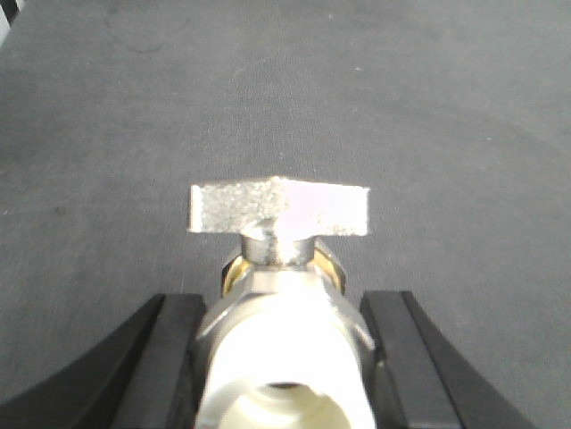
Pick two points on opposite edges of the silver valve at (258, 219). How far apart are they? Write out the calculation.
Real span ~ 4.6 cm
Endpoints: (188, 217), (366, 224)
Span in the image = sqrt((366 - 188)**2 + (224 - 217)**2) = 178 px
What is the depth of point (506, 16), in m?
0.653
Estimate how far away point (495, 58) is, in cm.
58.4
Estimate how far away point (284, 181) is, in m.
0.103
